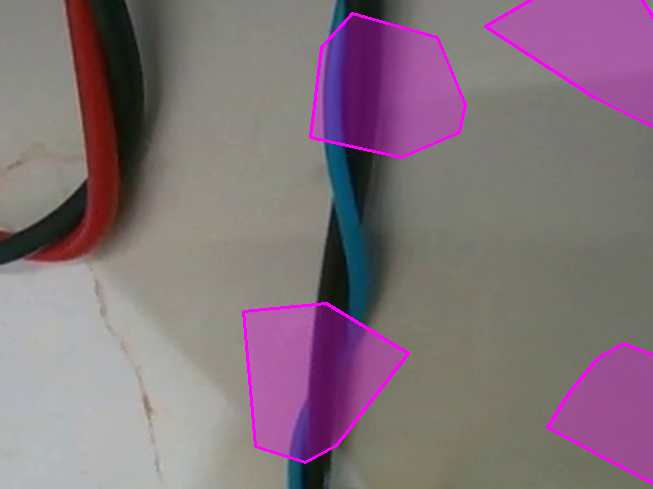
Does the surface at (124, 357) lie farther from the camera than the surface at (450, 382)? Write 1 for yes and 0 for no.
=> 1
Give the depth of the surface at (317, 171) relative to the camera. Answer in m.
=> 0.080
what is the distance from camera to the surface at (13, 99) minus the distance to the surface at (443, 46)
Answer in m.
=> 0.025
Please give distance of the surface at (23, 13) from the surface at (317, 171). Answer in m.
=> 0.038
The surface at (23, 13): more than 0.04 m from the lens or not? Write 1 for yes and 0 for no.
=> 1
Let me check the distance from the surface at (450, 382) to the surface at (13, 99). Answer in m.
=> 0.060
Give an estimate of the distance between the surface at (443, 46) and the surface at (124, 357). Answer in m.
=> 0.059
